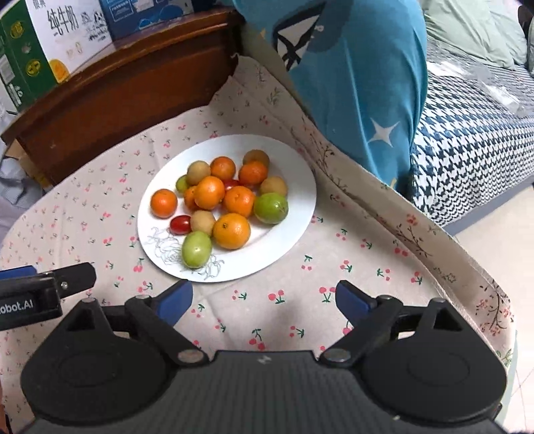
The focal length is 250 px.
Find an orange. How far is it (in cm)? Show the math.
Position in the image: (232, 228)
Endpoints: (218, 244), (245, 217)
Span in pixels = sqrt((245 - 218)^2 + (244 - 217)^2) = 38 px
True span: about 3.5 cm
Distance from the camera = focal length * true span / span in pixels = 250 * 3.5 / 38 = 23.0 cm
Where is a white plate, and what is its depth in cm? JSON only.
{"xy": [269, 243], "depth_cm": 22.6}
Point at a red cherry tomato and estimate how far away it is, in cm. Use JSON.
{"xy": [180, 225], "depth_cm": 24.5}
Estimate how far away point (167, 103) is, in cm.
37.4
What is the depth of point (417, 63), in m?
0.115
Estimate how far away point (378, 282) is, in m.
0.199
